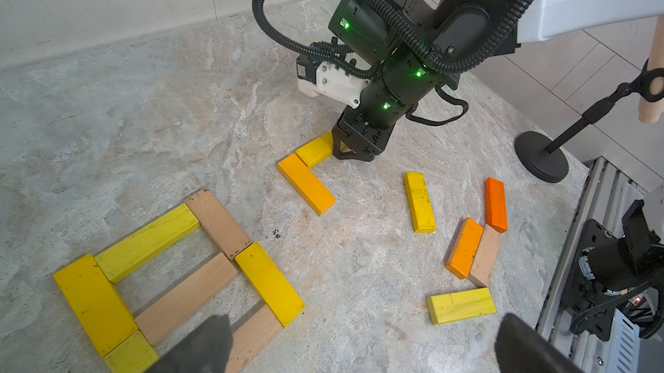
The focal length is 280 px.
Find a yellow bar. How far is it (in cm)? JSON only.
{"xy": [100, 309], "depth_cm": 25.4}
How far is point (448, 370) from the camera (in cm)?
32.0
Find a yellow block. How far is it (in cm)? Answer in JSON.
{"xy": [122, 259], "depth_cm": 27.9}
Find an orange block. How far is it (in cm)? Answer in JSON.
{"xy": [467, 240], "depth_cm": 40.6}
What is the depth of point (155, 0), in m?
0.45
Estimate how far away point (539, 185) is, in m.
0.54
